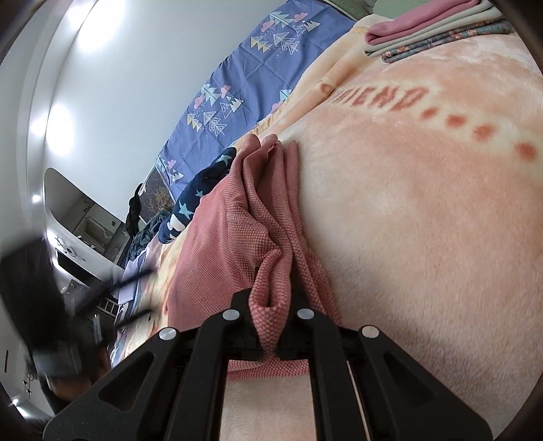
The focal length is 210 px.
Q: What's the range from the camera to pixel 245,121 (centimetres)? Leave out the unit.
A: 99.5
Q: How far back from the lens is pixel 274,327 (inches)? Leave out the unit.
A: 2.9
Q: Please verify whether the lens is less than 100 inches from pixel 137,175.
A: yep
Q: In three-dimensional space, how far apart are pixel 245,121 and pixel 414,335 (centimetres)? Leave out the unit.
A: 110.6
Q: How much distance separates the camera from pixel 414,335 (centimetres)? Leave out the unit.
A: 5.4
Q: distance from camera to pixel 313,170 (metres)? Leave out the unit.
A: 0.163
